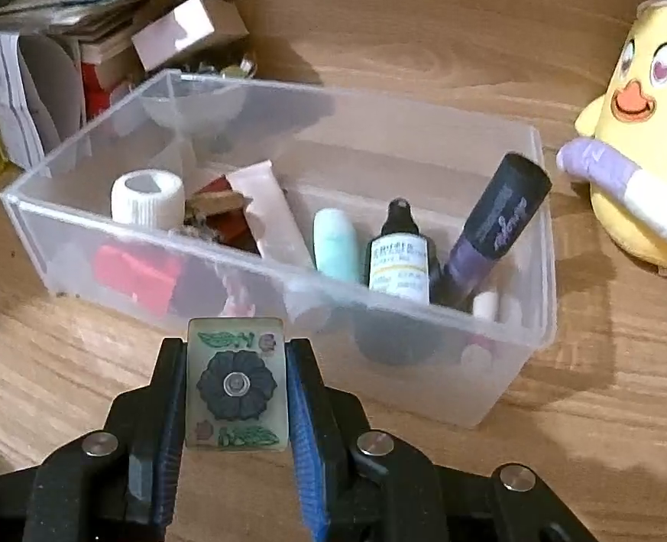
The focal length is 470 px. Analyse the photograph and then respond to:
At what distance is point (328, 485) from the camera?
76 mm

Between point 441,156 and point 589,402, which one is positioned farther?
point 441,156

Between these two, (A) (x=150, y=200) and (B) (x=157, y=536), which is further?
(A) (x=150, y=200)

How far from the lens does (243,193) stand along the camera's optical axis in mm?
296

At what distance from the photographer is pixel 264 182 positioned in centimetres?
30.5

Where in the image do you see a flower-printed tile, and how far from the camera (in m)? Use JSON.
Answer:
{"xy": [237, 384], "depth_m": 0.113}

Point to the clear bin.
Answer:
(443, 374)

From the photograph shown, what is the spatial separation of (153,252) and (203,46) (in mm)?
230

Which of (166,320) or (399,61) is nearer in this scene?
(166,320)

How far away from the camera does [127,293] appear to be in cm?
22.4

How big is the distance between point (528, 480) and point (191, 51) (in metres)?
0.369

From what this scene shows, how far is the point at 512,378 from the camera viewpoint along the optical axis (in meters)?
0.173

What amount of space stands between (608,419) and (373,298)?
0.507ft

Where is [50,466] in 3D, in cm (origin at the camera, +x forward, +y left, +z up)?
(6.5, 4.6, -3.5)

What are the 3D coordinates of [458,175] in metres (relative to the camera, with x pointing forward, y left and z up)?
(0.295, -0.083, 0.060)

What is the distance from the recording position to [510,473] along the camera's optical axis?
0.077 meters

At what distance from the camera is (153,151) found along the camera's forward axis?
30.7 centimetres

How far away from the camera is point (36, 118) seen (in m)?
0.296

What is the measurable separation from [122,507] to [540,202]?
19.5cm
